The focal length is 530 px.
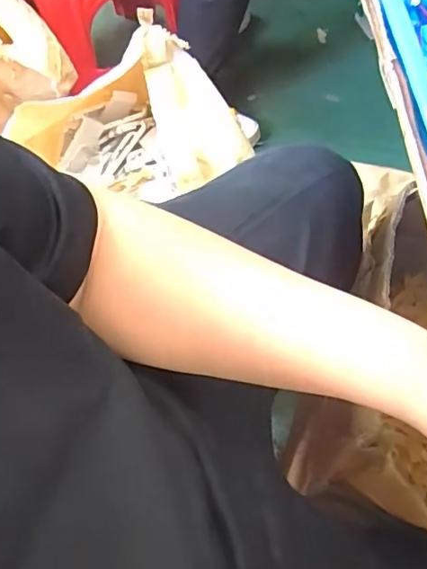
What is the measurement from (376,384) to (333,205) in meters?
0.26

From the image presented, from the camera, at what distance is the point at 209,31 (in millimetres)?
1027

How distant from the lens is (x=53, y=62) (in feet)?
2.85

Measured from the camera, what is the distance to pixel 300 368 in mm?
325

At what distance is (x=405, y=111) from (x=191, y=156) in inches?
14.71

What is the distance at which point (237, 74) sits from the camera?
1331 millimetres

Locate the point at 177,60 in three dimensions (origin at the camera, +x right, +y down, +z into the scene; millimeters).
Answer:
(-47, -303, 704)

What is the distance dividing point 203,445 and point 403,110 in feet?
1.03

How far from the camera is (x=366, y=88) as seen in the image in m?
1.27

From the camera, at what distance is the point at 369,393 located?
31.4cm

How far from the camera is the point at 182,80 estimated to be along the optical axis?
724mm

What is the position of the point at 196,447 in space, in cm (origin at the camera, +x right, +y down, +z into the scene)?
(-1.0, 11.0, 37.2)

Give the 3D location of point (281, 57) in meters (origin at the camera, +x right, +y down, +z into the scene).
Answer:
(0.180, -0.592, 1.332)

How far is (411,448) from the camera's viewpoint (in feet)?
2.44

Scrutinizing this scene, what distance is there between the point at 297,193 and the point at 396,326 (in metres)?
0.23

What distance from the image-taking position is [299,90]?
131.9cm

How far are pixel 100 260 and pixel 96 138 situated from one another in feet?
1.73

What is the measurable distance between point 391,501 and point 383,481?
19mm
